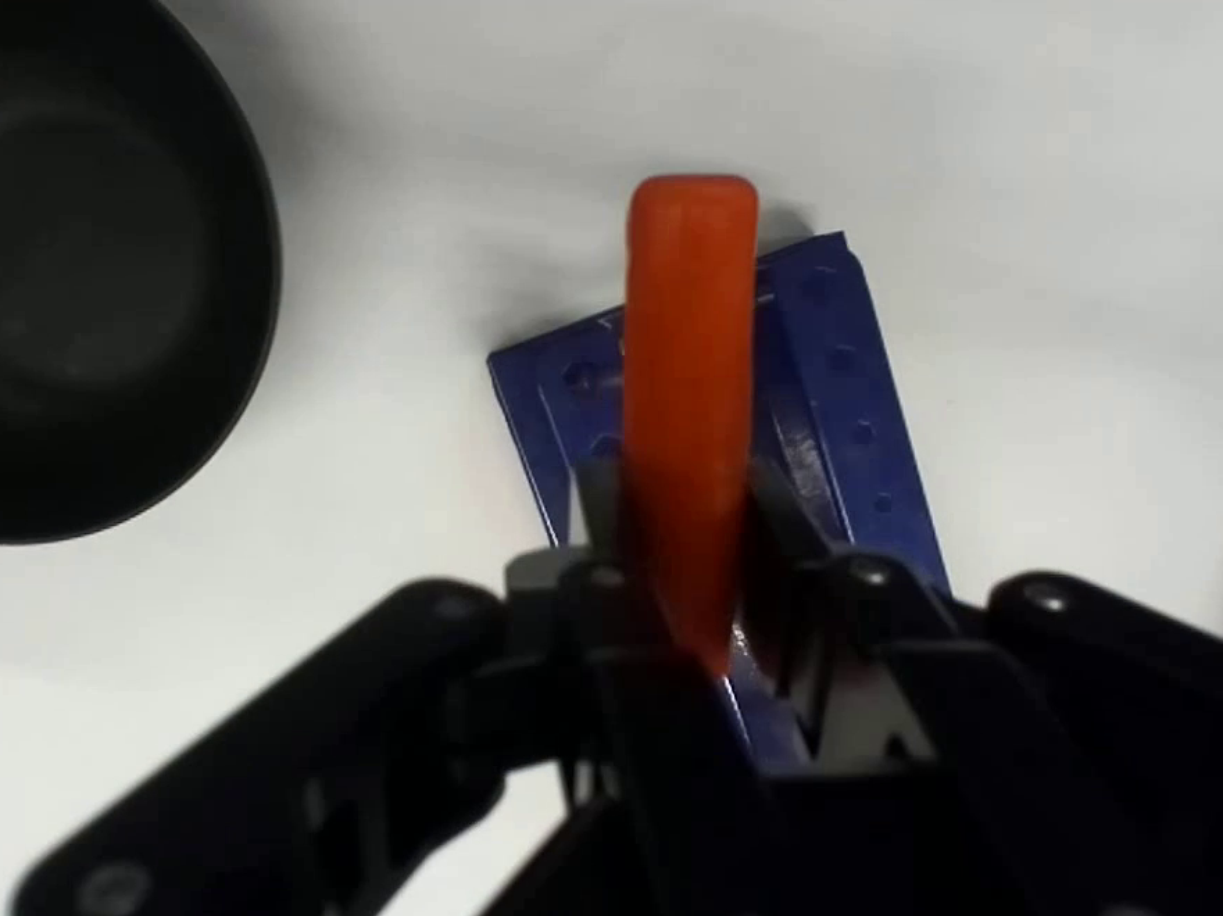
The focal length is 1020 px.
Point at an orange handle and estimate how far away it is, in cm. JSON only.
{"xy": [696, 213], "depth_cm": 13.5}
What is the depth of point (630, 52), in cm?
36.9
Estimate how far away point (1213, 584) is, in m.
0.396
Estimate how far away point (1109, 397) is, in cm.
38.5
